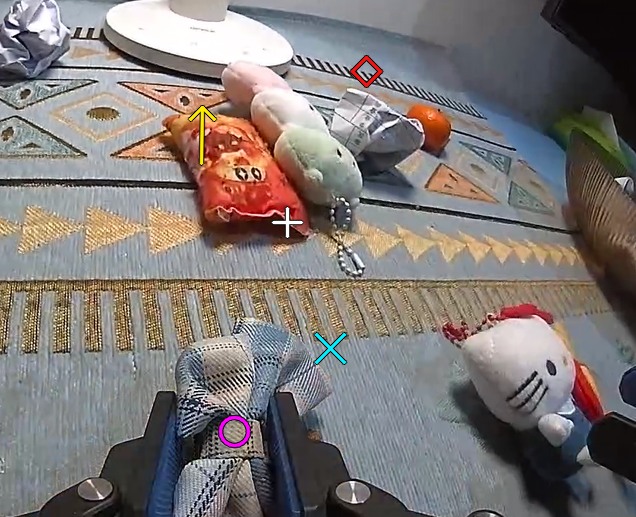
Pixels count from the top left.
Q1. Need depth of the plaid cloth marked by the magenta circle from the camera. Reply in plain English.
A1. In this image, the depth of the plaid cloth marked by the magenta circle is roughly 10.5 centimeters.

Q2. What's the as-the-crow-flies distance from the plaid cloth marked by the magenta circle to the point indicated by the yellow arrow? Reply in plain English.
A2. The plaid cloth marked by the magenta circle and the point indicated by the yellow arrow sit about 21.8 centimeters from each other.

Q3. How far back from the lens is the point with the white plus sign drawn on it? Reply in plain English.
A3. From the lens, the point with the white plus sign drawn on it is about 19.9 centimeters away.

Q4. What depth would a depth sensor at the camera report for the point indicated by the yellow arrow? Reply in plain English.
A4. The range from the camera to the point indicated by the yellow arrow is 26.6 centimeters.

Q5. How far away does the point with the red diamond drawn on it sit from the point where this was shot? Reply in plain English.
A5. The range from the camera to the point with the red diamond drawn on it is 45.0 centimeters.

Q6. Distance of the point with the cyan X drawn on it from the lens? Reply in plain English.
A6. The distance from the camera to the point with the cyan X drawn on it is 17.3 centimeters.

